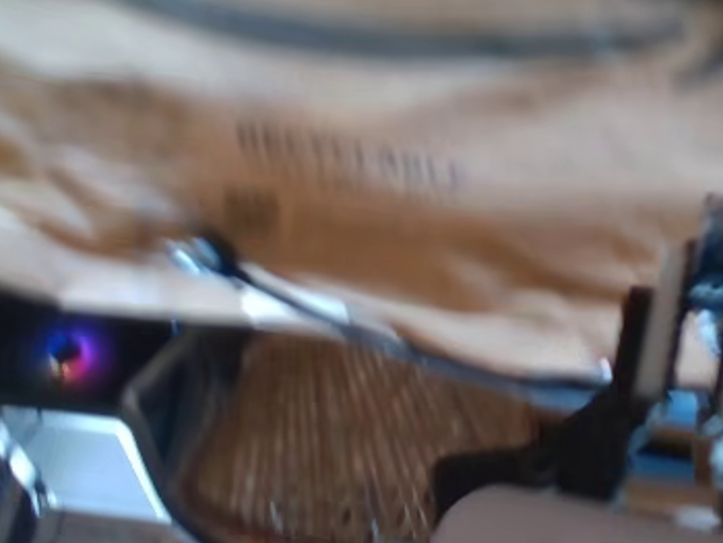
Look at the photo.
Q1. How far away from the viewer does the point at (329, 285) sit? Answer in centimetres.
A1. 56.2 centimetres

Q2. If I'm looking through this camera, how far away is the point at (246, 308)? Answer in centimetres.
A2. 60.1 centimetres

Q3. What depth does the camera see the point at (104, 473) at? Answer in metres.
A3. 1.977 metres

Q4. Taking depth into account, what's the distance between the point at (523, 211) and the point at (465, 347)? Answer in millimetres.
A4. 102 millimetres

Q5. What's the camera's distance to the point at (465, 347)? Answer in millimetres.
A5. 596 millimetres

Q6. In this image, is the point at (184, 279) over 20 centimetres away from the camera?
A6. Yes

